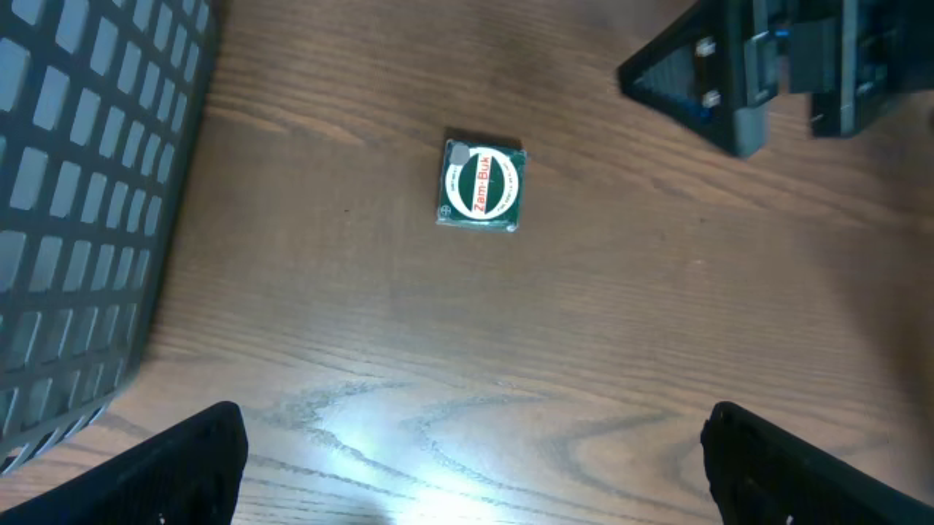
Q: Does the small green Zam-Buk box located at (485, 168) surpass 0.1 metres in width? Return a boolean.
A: False
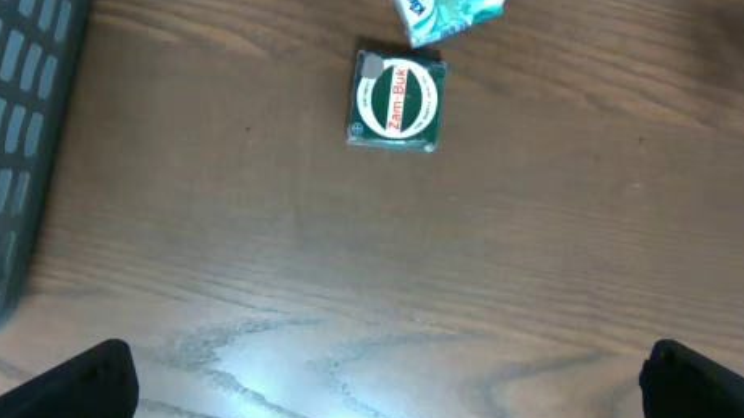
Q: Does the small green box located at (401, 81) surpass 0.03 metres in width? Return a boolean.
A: True
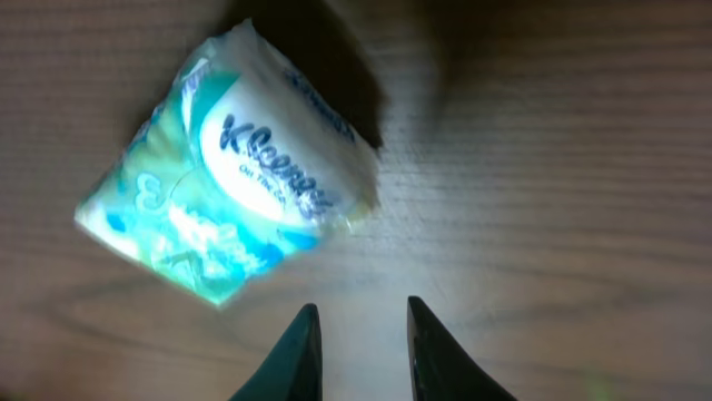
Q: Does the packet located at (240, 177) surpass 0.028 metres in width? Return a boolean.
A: True
